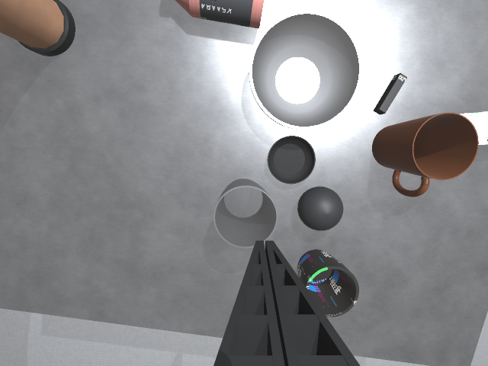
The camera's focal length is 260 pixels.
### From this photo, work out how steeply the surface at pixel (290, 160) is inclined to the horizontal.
0°

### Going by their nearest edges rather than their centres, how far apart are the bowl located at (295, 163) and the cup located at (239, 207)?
2.8 centimeters

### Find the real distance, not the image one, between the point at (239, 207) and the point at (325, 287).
21.2 centimeters

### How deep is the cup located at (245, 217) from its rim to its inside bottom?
12.3 centimeters

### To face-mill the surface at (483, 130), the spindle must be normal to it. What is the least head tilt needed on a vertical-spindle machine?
0°

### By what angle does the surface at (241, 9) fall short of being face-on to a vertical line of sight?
47°

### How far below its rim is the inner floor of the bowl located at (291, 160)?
1.9 centimeters

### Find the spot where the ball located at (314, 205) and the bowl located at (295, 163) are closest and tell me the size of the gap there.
1.7 centimeters

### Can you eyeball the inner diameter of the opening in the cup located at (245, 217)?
8.0 centimeters

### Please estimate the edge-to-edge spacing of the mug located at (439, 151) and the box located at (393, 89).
2.3 centimeters

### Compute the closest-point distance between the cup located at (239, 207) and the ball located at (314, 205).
5.1 centimeters

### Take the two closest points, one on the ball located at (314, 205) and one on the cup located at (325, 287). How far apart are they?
4.3 centimeters

